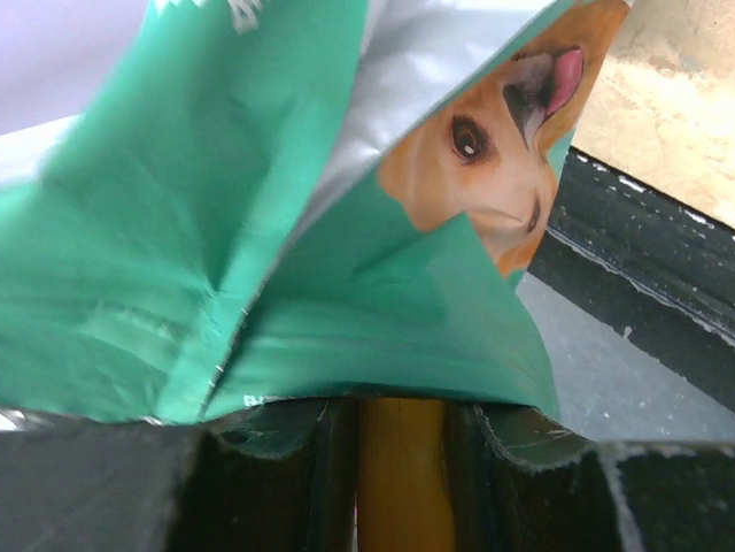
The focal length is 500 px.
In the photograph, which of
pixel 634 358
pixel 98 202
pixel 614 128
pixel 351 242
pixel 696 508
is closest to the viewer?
pixel 696 508

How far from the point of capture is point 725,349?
11.81 inches

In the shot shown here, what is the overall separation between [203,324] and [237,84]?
3.8cm

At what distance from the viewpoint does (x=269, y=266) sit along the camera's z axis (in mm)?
81

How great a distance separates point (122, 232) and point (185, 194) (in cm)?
1.1

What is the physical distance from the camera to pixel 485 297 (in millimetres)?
108

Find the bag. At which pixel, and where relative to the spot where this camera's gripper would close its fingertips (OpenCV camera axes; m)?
[255, 231], offset (-0.028, -0.035, -0.066)

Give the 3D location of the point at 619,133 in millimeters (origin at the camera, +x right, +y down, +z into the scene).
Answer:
(158, -89, 300)

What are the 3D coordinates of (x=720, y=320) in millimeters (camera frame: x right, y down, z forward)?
(224, 28, 296)

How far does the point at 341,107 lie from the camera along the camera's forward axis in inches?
3.14

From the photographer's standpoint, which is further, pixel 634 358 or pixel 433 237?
pixel 634 358

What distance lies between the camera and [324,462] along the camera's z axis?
0.071 meters

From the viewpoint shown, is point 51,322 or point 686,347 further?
point 686,347

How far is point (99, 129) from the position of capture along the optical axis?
0.233ft

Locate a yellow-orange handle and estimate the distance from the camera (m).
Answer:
[403,483], 0.096 m

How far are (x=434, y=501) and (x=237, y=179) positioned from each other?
0.069 m

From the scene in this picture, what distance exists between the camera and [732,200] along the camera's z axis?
0.874 feet

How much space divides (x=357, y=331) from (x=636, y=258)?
0.964 feet

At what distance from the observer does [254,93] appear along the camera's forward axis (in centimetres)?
7.6
